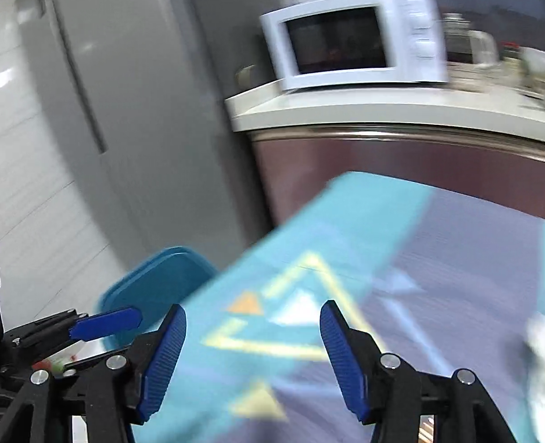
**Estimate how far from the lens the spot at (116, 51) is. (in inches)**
I'd estimate 21.0 inches.

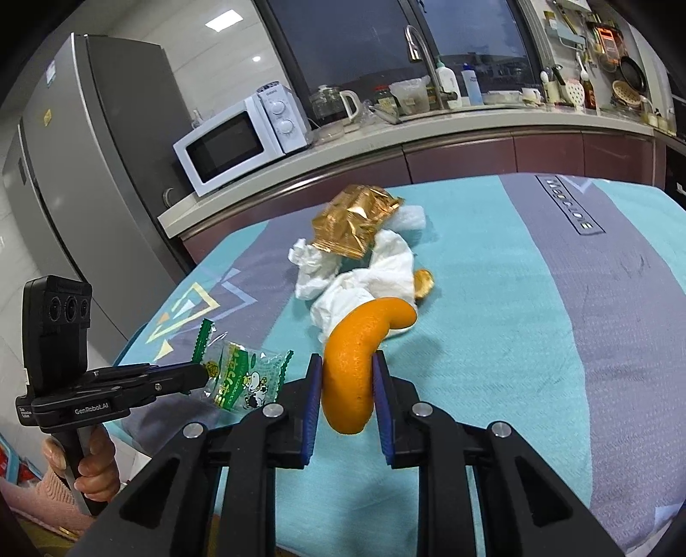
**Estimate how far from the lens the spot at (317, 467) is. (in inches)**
I'd estimate 5.1 inches.

